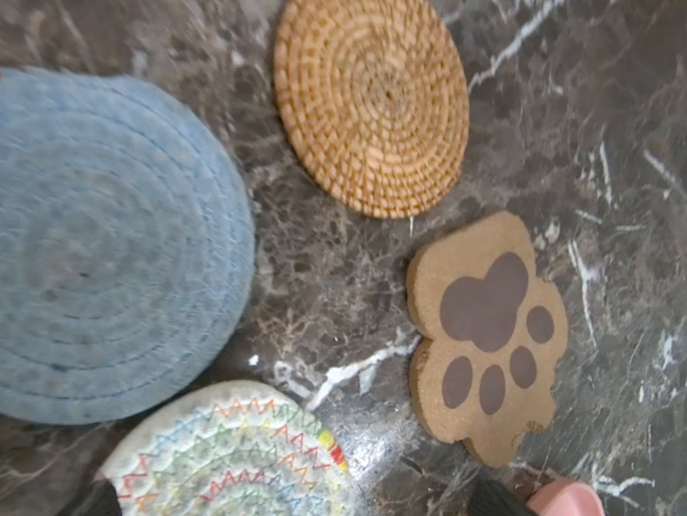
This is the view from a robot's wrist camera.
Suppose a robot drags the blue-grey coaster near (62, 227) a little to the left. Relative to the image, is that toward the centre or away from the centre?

away from the centre

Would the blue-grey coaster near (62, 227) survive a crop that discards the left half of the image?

no

